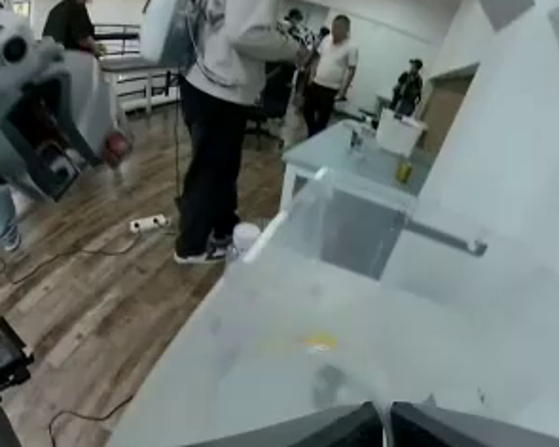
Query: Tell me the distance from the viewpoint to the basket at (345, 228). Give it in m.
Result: 0.5
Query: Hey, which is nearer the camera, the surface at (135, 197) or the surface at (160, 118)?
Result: surface at (135, 197)
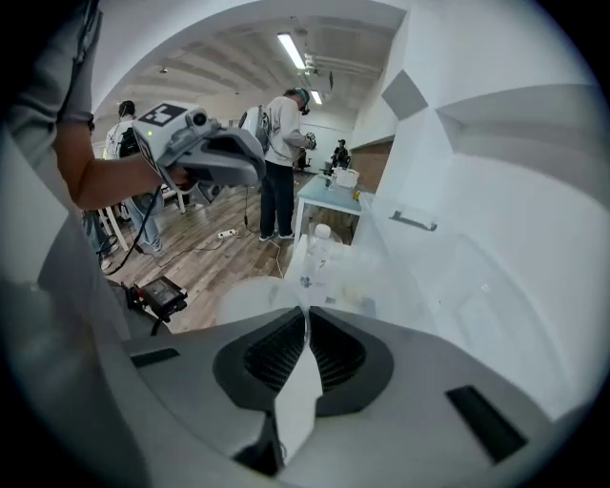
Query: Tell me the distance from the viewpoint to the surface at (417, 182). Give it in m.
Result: 0.5
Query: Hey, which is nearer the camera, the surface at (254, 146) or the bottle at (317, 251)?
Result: surface at (254, 146)
